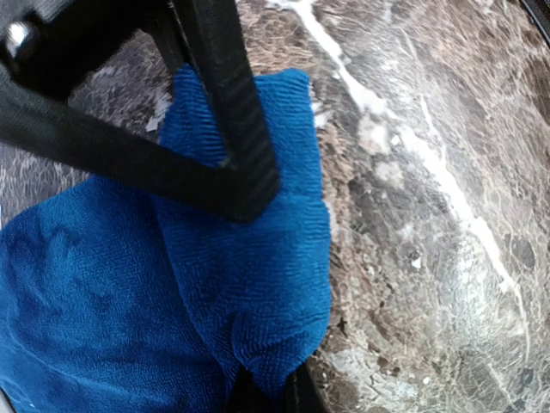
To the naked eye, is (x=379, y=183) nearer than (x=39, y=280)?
Yes

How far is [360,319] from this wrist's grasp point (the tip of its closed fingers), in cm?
3.3

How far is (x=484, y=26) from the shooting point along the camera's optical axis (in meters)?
0.08

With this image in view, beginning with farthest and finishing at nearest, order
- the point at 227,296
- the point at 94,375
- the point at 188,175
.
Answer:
1. the point at 94,375
2. the point at 227,296
3. the point at 188,175

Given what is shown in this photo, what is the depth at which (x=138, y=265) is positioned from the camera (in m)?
0.10

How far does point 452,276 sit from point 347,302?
0.126 feet

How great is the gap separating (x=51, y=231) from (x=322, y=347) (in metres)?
0.13

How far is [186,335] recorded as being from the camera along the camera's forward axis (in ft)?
0.32

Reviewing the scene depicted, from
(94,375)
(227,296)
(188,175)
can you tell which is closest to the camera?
(188,175)

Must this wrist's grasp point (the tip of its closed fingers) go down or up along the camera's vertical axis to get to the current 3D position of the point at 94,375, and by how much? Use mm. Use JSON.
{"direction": "down", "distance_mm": 24}

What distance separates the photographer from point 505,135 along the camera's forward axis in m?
0.08

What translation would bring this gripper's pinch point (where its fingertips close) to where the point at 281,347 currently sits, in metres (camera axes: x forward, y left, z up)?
(-0.020, -0.001, 0.017)

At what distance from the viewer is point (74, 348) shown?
0.11m

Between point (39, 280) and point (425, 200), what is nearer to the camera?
point (425, 200)

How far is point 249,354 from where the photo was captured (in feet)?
0.24

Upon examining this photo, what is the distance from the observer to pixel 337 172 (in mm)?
96

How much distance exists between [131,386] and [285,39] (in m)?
0.16

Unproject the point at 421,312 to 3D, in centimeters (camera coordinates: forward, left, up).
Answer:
(8.8, -5.3, -3.6)

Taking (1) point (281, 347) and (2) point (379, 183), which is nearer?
(1) point (281, 347)

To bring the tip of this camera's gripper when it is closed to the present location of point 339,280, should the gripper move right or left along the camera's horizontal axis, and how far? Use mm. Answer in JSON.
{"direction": "right", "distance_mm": 22}

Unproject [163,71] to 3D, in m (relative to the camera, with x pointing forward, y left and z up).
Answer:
(0.114, 0.045, 0.059)

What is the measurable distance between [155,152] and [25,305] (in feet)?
0.46

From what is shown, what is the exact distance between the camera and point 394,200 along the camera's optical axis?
0.09m

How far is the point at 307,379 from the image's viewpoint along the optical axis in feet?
0.23

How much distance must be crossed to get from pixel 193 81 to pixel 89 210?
3.03 inches

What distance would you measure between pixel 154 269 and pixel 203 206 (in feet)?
0.17

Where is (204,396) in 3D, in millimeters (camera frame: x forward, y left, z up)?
(95, 24, -72)
